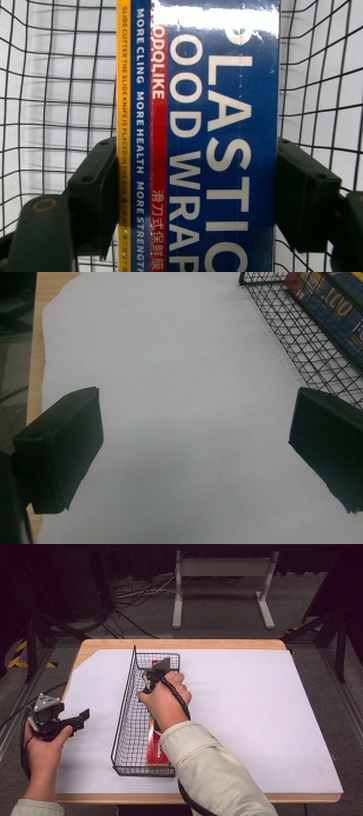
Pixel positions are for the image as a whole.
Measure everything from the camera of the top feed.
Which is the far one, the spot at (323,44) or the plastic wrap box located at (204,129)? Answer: the spot at (323,44)
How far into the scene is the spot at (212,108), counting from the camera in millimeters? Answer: 70 mm
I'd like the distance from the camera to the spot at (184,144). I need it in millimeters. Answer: 70 mm
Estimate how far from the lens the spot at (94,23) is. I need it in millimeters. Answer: 136 mm
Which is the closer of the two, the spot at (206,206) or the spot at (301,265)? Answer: the spot at (206,206)
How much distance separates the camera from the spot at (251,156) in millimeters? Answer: 71 mm
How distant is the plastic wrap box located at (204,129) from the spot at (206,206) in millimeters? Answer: 21 mm
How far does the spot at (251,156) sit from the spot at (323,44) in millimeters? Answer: 97 mm
